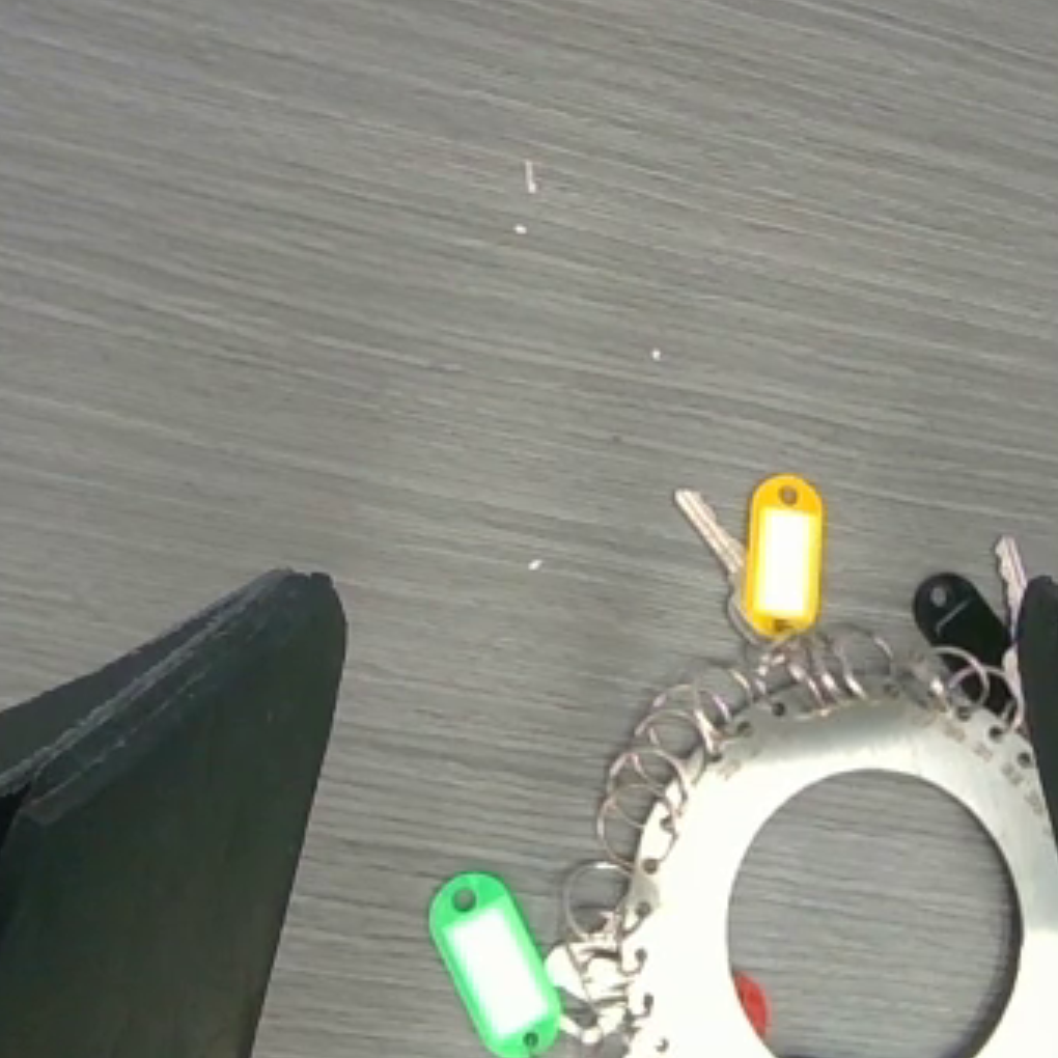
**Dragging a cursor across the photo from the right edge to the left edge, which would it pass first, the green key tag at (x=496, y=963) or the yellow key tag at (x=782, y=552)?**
the yellow key tag

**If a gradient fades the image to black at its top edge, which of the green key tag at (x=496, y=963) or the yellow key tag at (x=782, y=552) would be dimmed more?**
the yellow key tag

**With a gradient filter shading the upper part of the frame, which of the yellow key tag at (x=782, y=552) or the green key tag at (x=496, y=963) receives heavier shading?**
the yellow key tag

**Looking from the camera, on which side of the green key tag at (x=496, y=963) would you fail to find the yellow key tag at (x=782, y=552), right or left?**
left

